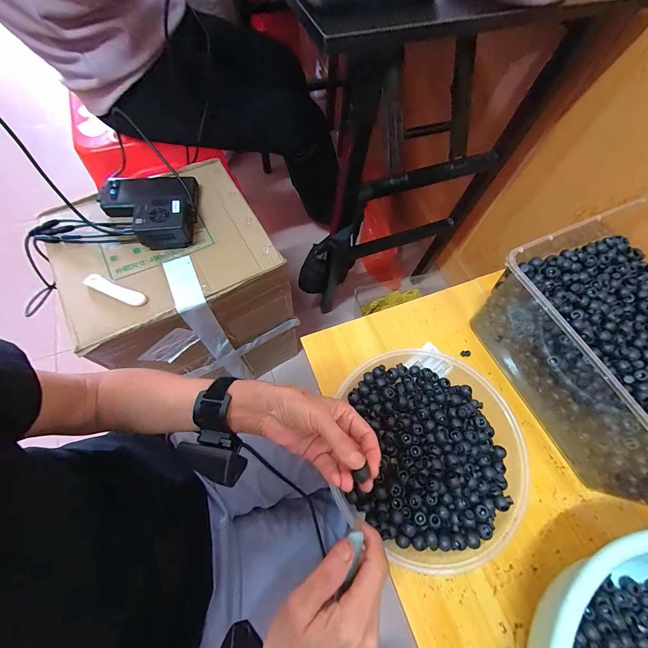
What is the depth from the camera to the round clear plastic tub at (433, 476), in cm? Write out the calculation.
Opposite edges: (436, 352), (437, 575)
Real size across the line of sight: about 26.7 cm
Size in pixels = sqrt((437 - 436)^2 + (575 - 352)^2) = 223 px
Focal length: about 300 px
Depth = focal length * real size / size in pixels = 300 * 26.7 / 223 = 35.9 cm
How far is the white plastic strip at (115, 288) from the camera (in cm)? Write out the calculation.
Opposite edges: (85, 278), (146, 304)
Real size across the line of sight: about 10.1 cm
Size in pixels = sqrt((146 - 85)^2 + (304 - 278)^2) = 66 px
Depth = focal length * real size / size in pixels = 300 * 10.1 / 66 = 45.9 cm
